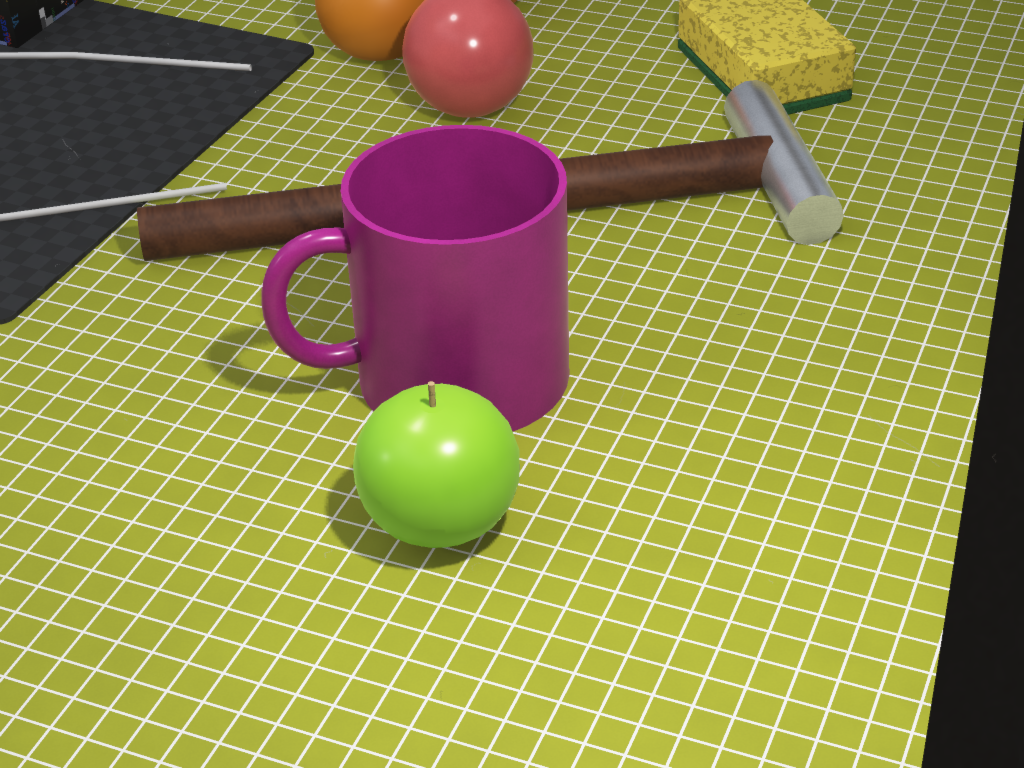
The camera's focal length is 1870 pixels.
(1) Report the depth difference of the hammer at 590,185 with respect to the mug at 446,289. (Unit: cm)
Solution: approx. 16.2cm
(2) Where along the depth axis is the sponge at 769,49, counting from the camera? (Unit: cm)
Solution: approx. 94.6cm
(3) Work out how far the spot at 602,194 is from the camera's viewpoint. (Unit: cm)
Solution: approx. 87.8cm
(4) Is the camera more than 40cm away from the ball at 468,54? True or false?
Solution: true
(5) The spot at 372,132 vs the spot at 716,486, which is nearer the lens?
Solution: the spot at 716,486
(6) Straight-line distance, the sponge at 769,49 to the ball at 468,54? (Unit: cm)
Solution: approx. 15.4cm
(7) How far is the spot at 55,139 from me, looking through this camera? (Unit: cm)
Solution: approx. 95.4cm
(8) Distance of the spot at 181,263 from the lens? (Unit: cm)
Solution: approx. 86.6cm
